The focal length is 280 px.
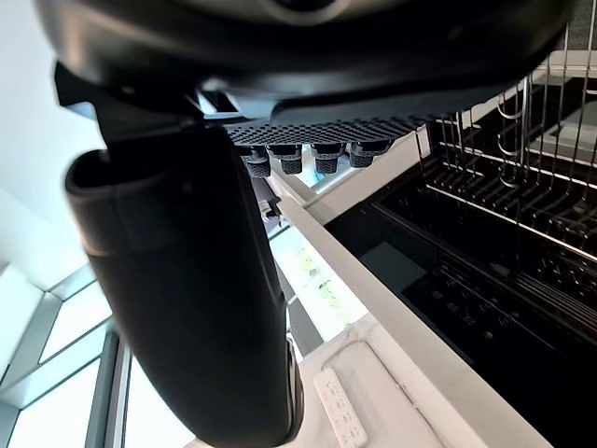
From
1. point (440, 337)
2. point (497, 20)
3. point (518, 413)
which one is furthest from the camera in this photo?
point (440, 337)

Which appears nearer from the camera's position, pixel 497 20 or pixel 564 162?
pixel 497 20

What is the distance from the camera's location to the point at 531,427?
0.705 ft

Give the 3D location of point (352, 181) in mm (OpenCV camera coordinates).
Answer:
(107, -104, 613)

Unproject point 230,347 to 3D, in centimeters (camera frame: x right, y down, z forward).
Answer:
(-1.5, 2.4, 5.8)

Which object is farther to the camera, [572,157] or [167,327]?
[572,157]

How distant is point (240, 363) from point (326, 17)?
0.064 meters

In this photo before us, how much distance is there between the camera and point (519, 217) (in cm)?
40.3

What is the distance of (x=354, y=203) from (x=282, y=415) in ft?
1.657

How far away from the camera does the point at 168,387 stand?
0.060 metres

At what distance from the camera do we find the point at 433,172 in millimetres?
530

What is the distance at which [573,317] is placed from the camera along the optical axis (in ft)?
0.951

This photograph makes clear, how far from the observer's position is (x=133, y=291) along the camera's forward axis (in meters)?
0.050

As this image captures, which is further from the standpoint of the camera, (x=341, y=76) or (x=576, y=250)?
(x=576, y=250)

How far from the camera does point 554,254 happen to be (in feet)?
1.163

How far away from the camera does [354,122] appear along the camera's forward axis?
6.7cm

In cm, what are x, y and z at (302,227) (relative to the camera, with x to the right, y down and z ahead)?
(-0.1, -0.3, 51.8)

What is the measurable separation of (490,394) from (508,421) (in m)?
0.022

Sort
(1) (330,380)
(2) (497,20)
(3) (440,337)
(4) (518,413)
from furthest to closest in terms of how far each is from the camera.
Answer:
1. (1) (330,380)
2. (3) (440,337)
3. (4) (518,413)
4. (2) (497,20)

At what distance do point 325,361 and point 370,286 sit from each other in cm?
67.2

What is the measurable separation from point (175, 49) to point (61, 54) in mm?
20

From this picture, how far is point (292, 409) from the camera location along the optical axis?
0.266ft

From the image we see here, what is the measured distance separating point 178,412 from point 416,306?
0.325 meters
